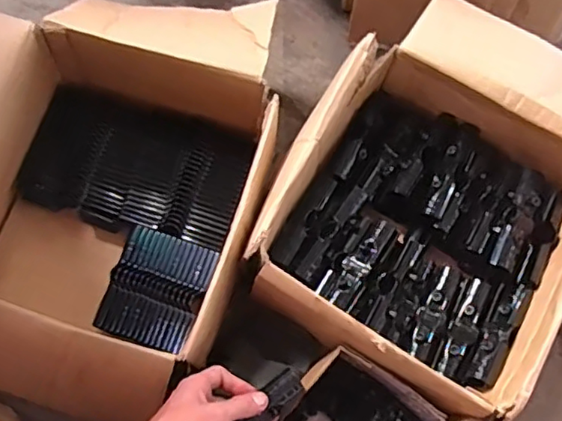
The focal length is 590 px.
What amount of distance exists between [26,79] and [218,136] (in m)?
0.23

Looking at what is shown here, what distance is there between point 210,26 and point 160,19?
6.3 centimetres

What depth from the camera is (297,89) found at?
0.83m

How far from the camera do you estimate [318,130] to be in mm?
670

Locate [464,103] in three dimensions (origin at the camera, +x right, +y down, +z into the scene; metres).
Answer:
(0.217, -0.125, 0.742)

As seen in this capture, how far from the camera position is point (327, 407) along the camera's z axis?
0.68 meters

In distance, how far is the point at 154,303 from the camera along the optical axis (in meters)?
0.67

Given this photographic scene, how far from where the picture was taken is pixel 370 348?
23.31 inches

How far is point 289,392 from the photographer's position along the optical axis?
57.0cm

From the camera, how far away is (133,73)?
27.45 inches

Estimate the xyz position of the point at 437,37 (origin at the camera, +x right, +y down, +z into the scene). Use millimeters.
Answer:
(175, -195, 713)

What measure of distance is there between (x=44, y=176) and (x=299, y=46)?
1.284 ft

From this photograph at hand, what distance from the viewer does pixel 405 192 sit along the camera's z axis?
0.71 metres

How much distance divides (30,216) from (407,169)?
0.47m

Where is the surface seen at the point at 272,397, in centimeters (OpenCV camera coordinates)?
(-1.0, 18.4, 56.1)

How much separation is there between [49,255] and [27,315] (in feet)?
0.53

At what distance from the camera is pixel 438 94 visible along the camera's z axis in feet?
2.44

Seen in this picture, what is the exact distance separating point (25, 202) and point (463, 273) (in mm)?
536
